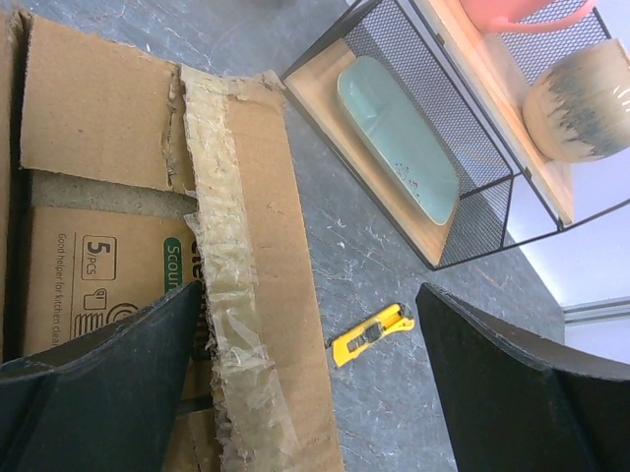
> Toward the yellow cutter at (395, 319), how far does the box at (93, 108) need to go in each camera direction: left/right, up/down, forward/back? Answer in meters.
right: 0.170 / down: 0.136 / forward: 0.267
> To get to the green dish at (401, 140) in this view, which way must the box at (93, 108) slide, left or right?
right
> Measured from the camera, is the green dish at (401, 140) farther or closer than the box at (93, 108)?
farther
